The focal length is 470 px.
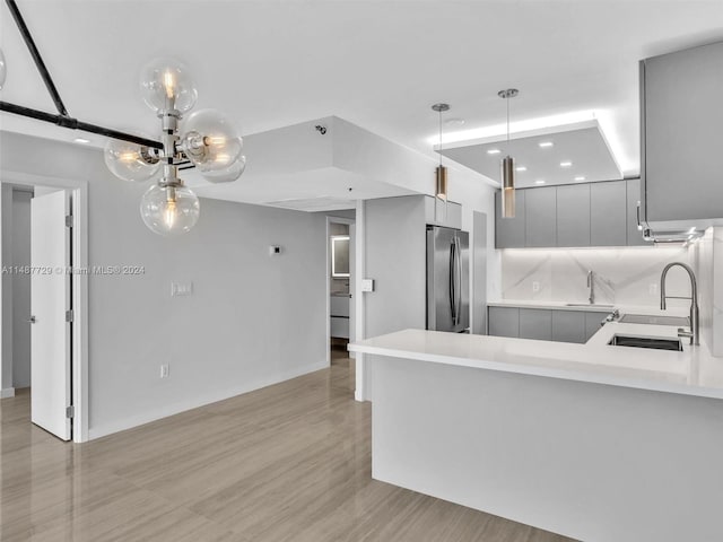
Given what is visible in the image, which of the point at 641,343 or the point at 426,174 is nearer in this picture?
the point at 641,343

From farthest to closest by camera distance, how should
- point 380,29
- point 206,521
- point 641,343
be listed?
point 641,343 → point 206,521 → point 380,29

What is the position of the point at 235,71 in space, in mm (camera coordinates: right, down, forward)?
(-700, -1109, 2613)

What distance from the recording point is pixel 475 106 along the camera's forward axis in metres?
3.21

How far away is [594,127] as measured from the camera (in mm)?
3131

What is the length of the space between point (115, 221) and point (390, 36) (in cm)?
303

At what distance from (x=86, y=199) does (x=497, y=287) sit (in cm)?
489

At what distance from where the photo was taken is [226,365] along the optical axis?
5086 millimetres

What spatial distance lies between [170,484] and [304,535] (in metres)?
1.13

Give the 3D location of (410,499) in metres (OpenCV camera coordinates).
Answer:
(0.30, 1.40, 2.88)

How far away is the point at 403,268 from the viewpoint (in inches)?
186

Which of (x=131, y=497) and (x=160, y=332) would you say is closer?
(x=131, y=497)

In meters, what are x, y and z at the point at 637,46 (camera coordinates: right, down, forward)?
(1.37, -1.11, 2.34)

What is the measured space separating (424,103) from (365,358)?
274 centimetres

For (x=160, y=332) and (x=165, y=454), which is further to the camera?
(x=160, y=332)

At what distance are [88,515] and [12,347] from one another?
12.6 ft

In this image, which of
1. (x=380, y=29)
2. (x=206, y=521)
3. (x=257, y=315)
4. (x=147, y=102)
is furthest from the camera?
(x=257, y=315)

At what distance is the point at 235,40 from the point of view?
88.8 inches

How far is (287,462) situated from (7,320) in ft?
13.6

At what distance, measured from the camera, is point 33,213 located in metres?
4.27

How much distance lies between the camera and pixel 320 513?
2727 mm

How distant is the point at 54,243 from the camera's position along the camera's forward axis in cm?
397

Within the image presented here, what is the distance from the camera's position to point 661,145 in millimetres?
2395
